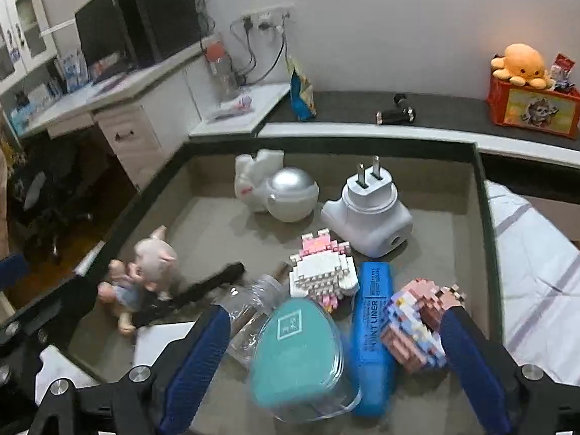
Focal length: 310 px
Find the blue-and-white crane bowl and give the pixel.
I'd need a view that shows the blue-and-white crane bowl, and this one doesn't.
Find the blue liner box. Give the pixel, then the depth in cm.
371,332, 17 cm
Where in the image do you see the white plug adapter, and how far from the camera (in cm)?
370,210, 20 cm
